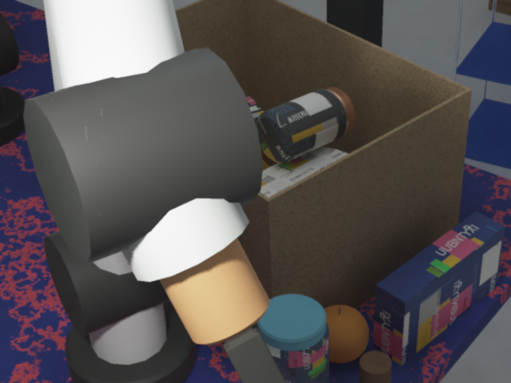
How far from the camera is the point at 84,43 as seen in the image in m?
0.606

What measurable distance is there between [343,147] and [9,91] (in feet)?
1.771

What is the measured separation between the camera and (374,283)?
112.9cm

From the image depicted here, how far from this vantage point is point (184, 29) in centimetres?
129.9

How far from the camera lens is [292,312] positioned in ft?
2.976

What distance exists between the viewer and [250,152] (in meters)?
0.594

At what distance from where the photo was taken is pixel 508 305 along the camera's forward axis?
221.7 cm

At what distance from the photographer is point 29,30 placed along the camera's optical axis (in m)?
1.738

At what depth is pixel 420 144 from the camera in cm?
106.5

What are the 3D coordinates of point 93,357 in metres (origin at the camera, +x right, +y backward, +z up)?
(-0.172, -1.035, -0.176)

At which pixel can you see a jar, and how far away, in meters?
(297, 337), 0.880 meters

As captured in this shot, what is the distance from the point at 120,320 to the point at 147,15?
0.447 meters

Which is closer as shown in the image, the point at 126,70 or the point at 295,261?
the point at 126,70

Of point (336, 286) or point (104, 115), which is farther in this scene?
point (336, 286)

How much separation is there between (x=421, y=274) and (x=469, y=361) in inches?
44.22

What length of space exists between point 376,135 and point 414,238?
0.164 m

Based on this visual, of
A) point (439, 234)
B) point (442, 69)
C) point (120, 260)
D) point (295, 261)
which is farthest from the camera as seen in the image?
point (442, 69)

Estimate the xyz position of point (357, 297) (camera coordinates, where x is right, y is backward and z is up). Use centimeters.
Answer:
(11.7, -111.8, -12.1)
